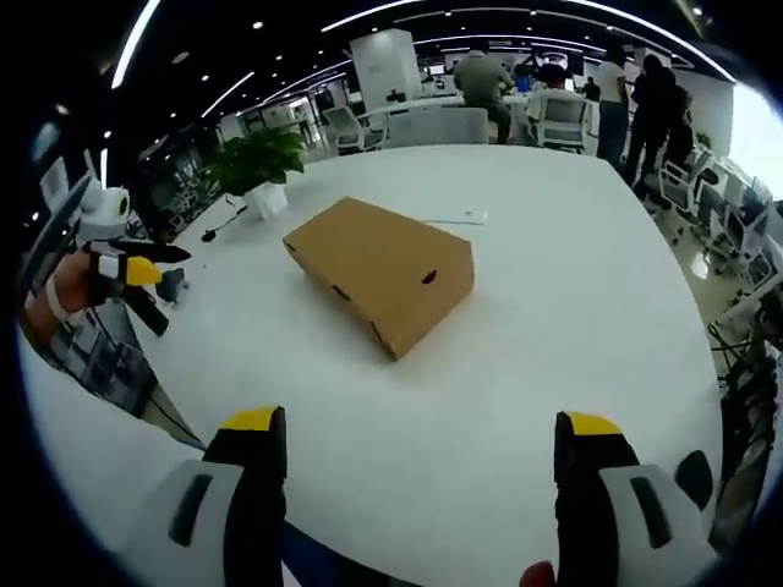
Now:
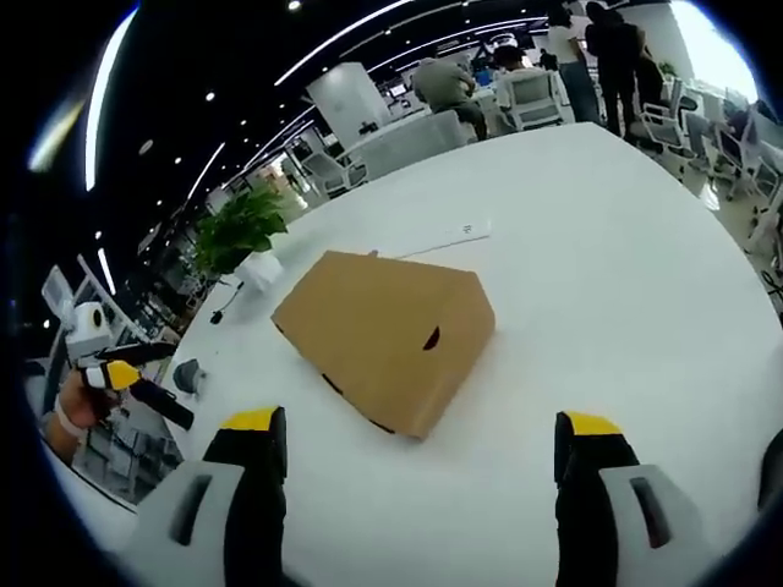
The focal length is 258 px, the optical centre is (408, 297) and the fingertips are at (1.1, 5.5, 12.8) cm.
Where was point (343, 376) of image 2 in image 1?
[352, 288]
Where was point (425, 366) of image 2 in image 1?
[419, 294]
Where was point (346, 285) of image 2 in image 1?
[362, 226]
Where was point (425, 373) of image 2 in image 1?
[417, 300]
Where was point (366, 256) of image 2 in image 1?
[381, 208]
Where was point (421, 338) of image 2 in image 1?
[421, 273]
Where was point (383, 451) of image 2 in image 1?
[362, 365]
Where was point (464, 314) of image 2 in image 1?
[456, 268]
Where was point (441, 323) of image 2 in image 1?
[438, 268]
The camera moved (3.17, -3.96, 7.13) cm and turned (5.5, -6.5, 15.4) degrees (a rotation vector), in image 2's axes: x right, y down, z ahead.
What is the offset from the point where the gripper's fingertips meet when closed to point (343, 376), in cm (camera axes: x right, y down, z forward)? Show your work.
Match in image 1: (352, 288)
Lens distortion: too large to triangulate
Estimated depth ≈ 22.0 cm
Right of the camera ≈ -5.9 cm
Down from the camera ≈ 7.1 cm
Offset = (right, down, depth) - fingertips = (-5.9, 7.1, 22.0) - (1.1, 5.5, 12.8) = (-7.0, 1.6, 9.2) cm
Between the fingers? no
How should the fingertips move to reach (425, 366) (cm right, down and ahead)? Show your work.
Match in image 1: (419, 294)
Lens distortion: small
With the camera's turn undone = (419, 294) rotated by (-5.5, 6.5, -15.4) degrees = (450, 312)
Shift in y = 312 - 366 = -54 px
Pixels from centre = 312 - 297 = 15 px
Depth = (focal length × move down - pixels from centre × move ahead) / shift = (258 × (-3.96) - 15 × 7.13) / (-54) = (-1021.68 - 106.95) / (-54) = -1128.63 / (-54) = 20.9 cm
Right of the camera ≈ 1.4 cm
Down from the camera ≈ 5.8 cm
Offset = (right, down, depth) - fingertips = (1.4, 5.8, 20.9) - (1.1, 5.5, 12.8) = (0.3, 0.3, 8.1) cm
Between the fingers? no
